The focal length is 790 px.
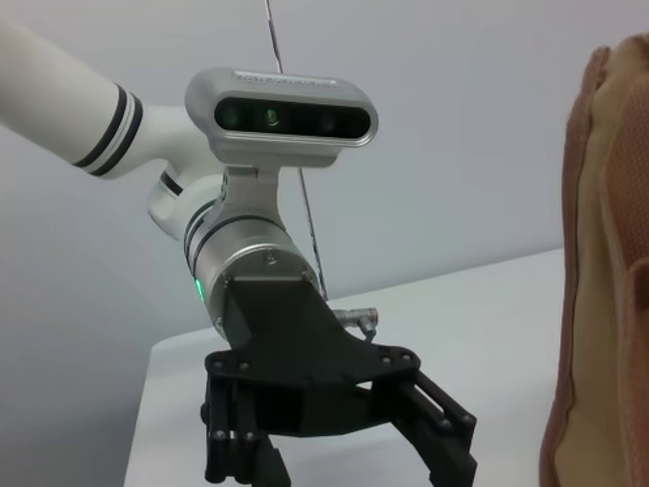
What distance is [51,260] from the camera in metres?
0.838

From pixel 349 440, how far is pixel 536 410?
4.91 inches

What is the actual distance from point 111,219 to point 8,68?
1.288 feet

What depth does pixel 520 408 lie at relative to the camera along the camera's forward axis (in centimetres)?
52.5

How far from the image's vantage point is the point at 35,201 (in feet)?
2.698

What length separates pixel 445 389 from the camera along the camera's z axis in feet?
1.878

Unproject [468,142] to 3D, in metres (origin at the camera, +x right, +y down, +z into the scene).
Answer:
(0.150, -0.105, 0.836)

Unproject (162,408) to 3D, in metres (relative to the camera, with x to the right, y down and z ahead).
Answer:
(-0.138, 0.140, 0.670)

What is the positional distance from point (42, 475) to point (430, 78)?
611 mm

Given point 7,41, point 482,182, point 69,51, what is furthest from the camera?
point 482,182

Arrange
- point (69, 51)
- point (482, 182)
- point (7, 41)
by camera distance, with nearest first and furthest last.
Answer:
point (7, 41) → point (69, 51) → point (482, 182)

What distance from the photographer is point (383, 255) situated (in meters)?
0.845

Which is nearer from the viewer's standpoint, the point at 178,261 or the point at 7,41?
the point at 7,41

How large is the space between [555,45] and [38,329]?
624 millimetres

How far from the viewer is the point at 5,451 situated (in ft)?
2.887

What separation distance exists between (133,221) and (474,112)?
37.5 cm

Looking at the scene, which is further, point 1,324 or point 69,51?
point 1,324

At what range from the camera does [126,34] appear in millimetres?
766

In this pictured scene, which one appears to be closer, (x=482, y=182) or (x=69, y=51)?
(x=69, y=51)

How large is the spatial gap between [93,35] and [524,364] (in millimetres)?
501

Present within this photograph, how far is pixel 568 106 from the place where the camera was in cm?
84.5

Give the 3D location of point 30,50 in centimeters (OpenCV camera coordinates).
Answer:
(-17.0, -11.2, 46.0)

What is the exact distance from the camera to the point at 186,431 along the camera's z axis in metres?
0.610
